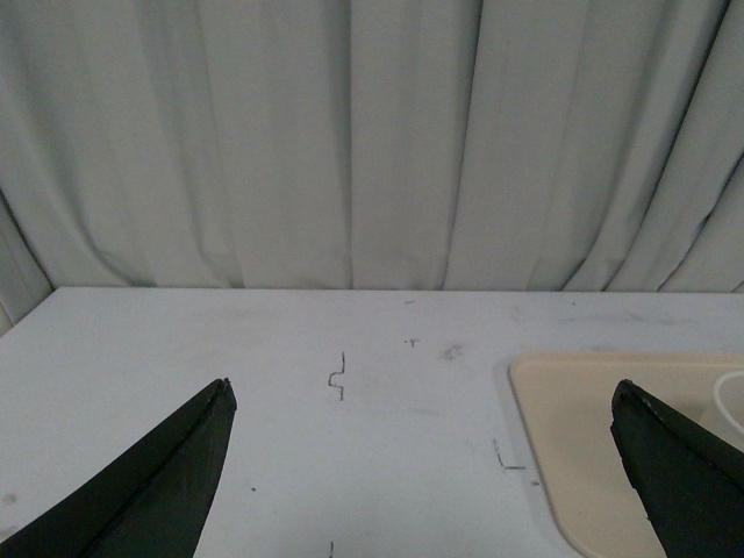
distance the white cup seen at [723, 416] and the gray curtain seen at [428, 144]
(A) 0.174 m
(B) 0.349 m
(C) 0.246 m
B

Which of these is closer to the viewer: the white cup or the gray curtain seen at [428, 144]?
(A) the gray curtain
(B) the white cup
B

